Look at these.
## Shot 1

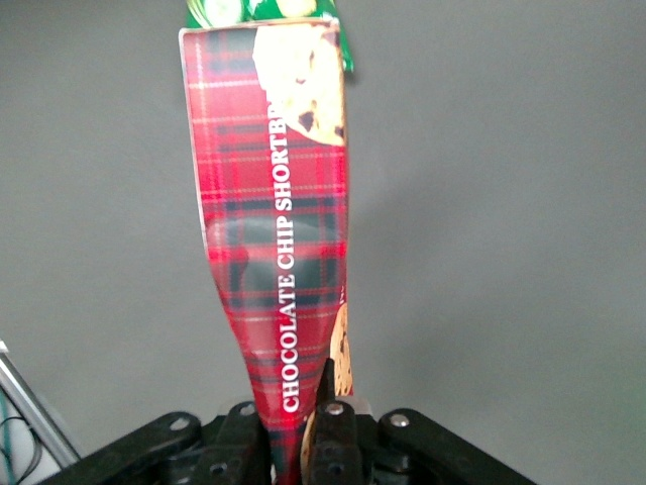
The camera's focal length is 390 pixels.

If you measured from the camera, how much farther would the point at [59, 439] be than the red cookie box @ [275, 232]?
Roughly 341 mm.
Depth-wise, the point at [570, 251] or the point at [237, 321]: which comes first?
The point at [237, 321].
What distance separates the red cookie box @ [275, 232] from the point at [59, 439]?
Roughly 494 mm.
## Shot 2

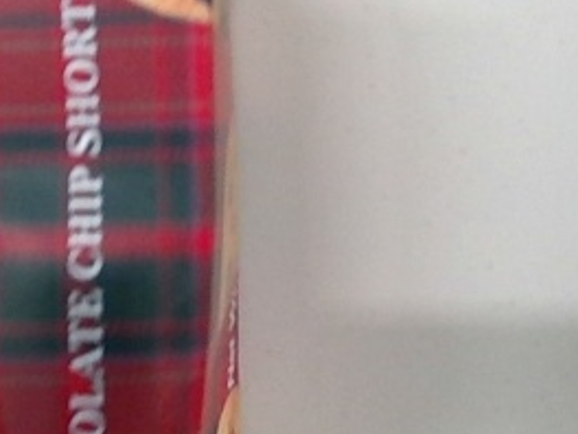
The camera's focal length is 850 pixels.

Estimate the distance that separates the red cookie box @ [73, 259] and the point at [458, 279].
Roughly 127 mm.
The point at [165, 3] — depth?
Roughly 98 mm.
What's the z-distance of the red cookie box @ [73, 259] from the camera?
Roughly 95 mm.
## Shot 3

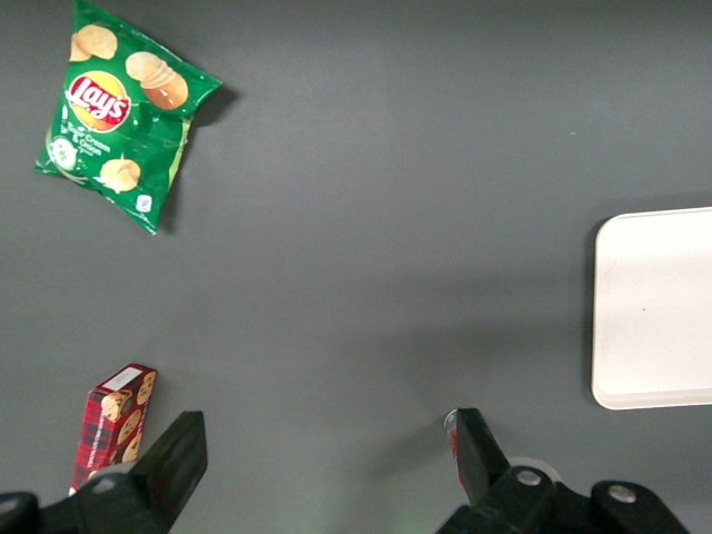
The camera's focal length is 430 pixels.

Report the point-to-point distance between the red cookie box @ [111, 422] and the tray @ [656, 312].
Roughly 713 mm.
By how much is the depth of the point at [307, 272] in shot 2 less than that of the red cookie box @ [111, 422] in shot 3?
334 mm.
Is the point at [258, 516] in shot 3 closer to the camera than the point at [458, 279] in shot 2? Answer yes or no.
No.
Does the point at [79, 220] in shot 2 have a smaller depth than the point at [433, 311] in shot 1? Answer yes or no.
Yes.
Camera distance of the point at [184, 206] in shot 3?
Roughly 560 mm.
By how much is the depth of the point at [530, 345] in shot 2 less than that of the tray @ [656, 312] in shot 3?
357 mm.
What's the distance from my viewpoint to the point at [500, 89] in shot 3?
Roughly 517 mm.
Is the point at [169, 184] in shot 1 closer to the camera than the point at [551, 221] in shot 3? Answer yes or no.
Yes.
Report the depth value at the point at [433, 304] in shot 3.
Roughly 575 mm.
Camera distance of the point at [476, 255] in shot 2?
Roughly 204 mm.
